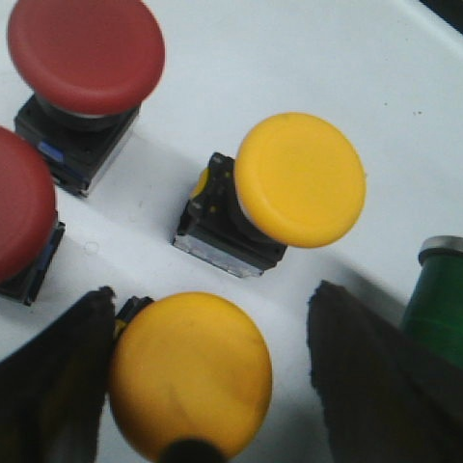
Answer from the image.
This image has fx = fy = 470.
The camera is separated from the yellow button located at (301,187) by 12.7cm.
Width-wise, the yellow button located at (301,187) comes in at 3.8cm.
